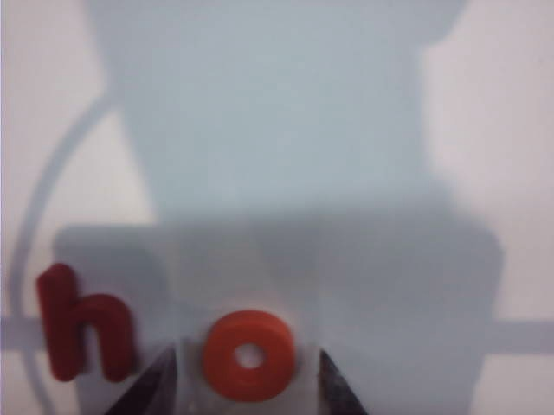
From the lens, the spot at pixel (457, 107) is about 9 cm away.
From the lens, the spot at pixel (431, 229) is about 10 cm away.
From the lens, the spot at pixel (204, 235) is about 10 cm away.
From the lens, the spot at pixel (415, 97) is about 9 cm away.
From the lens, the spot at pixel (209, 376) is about 11 cm away.
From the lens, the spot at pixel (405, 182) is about 10 cm away.
